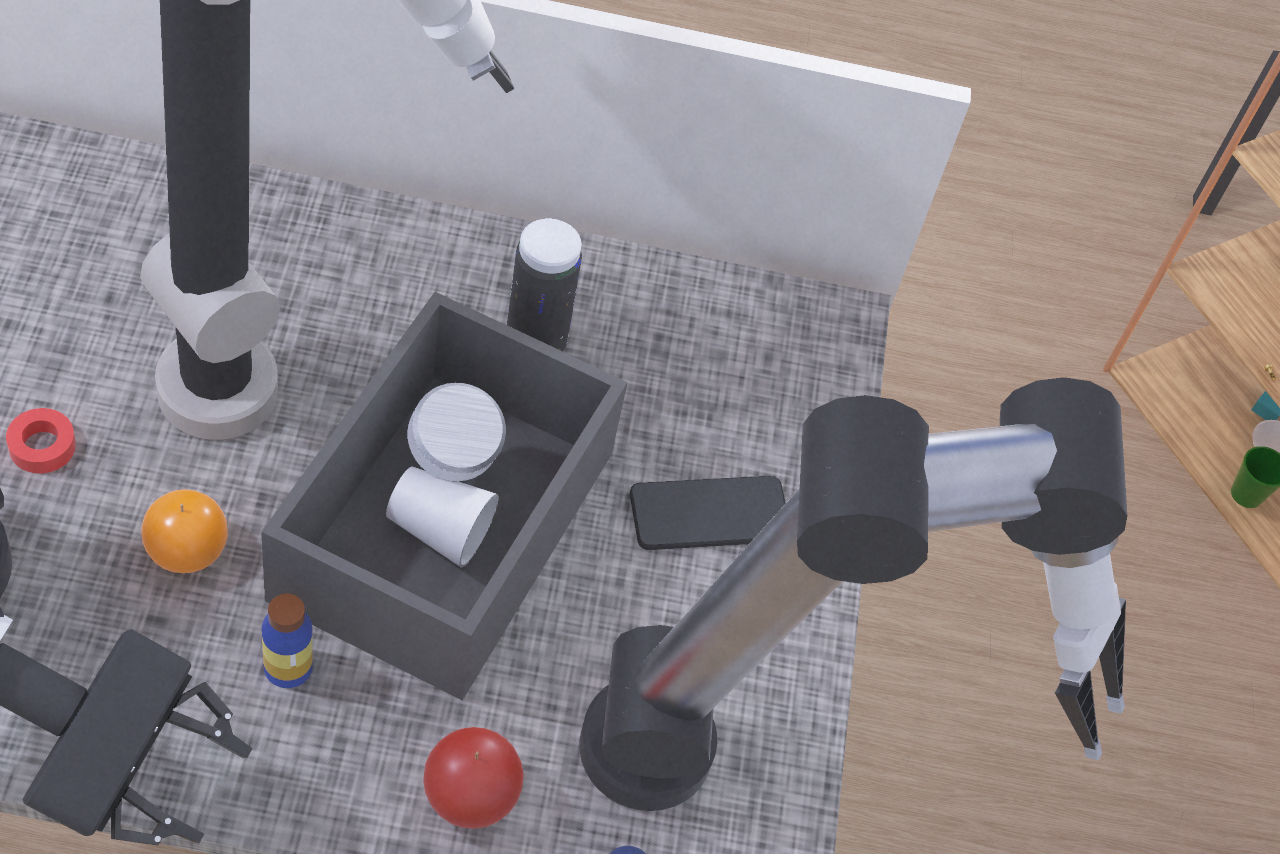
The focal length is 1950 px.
1. camera to the can @ (456, 432) distance pls
Measure in feet.
5.7
2. Depth check: which is nearer the camera, the phone @ (704, 511) or the point at (955, 186)?
phone @ (704, 511)
3. Would the point at (284, 571) be more than 13 feet from the camera in this shot? Return a boolean.
false
4. How far off is the jar @ (545, 281) from whoever took this picture? Measure in feet.
6.0
5. How far is the can @ (456, 432) from the point at (256, 216)? Measure in feet.
1.3
6. The point at (256, 0) or the point at (707, 747): which one is farther away from the camera?
point at (256, 0)
7. Please tell me the depth of the point at (531, 813) as seen from the camera. Measure in feet.
5.5
8. Which is nearer to us in this shot, the point at (378, 630) or the point at (256, 216)?
point at (378, 630)
